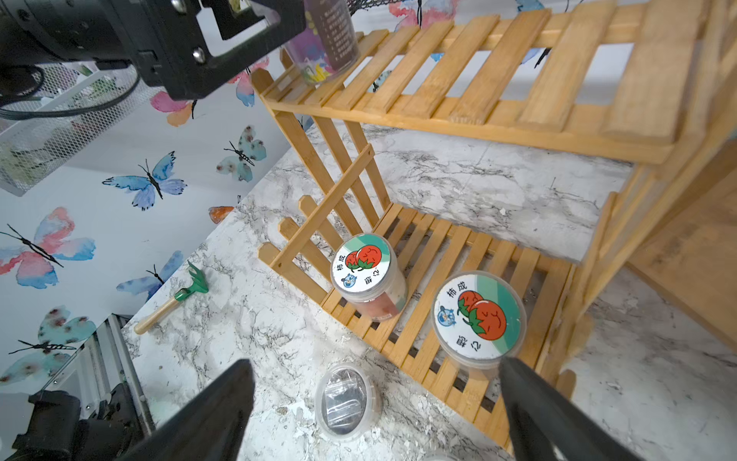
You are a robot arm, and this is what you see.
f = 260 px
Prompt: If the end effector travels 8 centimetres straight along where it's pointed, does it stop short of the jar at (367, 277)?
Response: yes

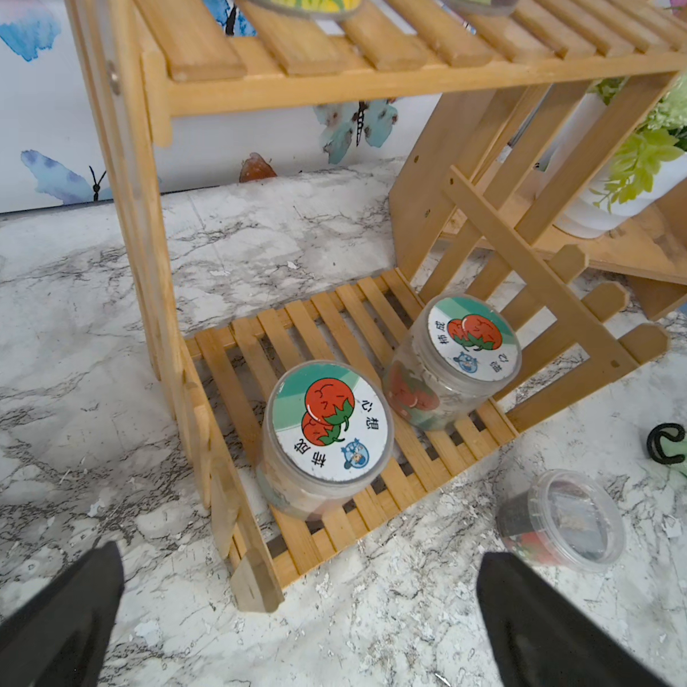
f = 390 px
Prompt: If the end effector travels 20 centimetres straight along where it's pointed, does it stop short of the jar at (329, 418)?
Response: no

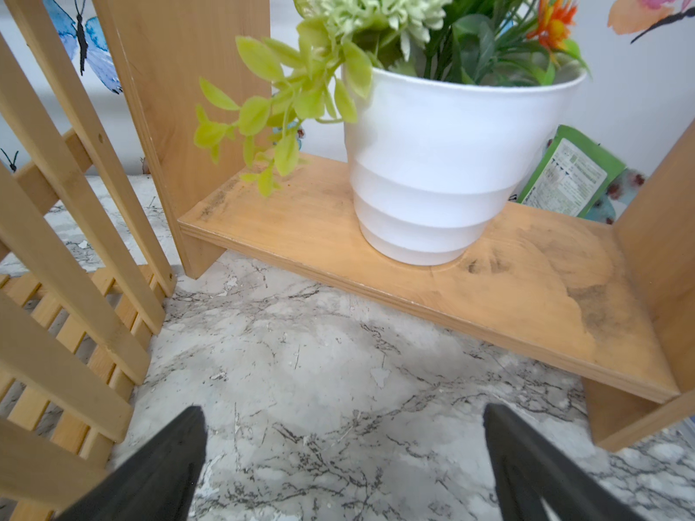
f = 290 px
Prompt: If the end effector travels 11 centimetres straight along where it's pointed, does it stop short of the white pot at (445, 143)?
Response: no

